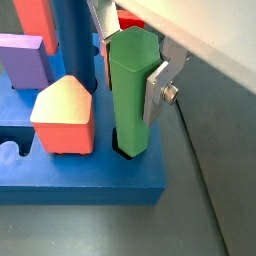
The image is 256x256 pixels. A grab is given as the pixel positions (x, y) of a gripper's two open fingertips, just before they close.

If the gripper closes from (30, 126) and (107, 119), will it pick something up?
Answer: Yes

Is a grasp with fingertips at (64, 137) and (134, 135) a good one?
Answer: No

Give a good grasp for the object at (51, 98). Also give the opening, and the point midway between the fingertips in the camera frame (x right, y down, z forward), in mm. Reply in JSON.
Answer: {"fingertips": [[29, 138], [100, 111]], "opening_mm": 79, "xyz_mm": [-65, -3, 176]}

